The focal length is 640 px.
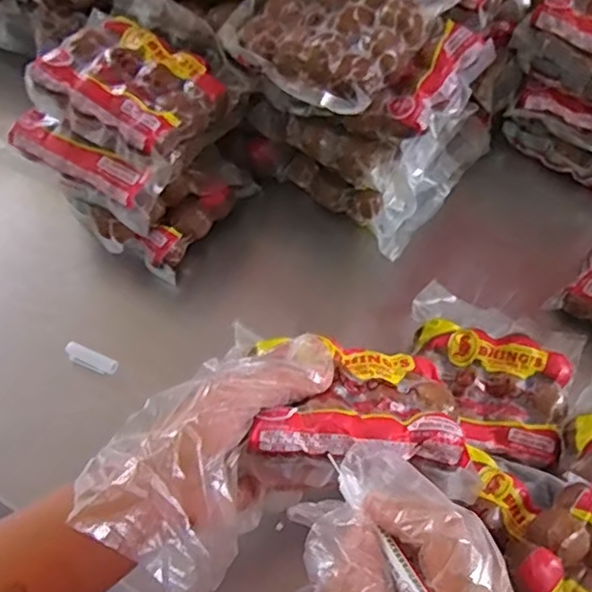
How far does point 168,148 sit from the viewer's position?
49.5 cm

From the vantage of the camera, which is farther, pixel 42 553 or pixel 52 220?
pixel 52 220

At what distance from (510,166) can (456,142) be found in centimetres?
8.9

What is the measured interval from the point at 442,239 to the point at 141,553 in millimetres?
410

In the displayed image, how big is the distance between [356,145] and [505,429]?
0.25m

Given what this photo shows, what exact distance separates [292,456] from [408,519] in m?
0.08

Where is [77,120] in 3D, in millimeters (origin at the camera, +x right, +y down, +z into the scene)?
(-161, -125, 507)

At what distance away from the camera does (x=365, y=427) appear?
323mm

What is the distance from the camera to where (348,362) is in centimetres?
38.1

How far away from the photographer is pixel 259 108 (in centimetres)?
55.8

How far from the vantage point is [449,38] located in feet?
1.73

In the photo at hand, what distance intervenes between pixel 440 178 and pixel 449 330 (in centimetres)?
16.4

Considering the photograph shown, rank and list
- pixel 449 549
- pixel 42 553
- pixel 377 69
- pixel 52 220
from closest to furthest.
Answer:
pixel 449 549, pixel 42 553, pixel 377 69, pixel 52 220

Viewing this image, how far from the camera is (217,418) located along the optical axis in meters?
0.30

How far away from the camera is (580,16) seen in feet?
1.75

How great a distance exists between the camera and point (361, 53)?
0.48m

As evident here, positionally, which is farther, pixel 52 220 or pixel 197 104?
pixel 52 220

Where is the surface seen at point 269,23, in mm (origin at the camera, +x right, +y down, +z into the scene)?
(-18, -197, 513)

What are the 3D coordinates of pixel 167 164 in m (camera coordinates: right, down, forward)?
(-0.095, -0.094, 0.504)

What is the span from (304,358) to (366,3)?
28.6 cm

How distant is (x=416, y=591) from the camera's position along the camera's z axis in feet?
0.79

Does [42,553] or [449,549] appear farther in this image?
[42,553]

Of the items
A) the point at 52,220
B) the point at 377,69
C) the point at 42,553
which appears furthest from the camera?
the point at 52,220
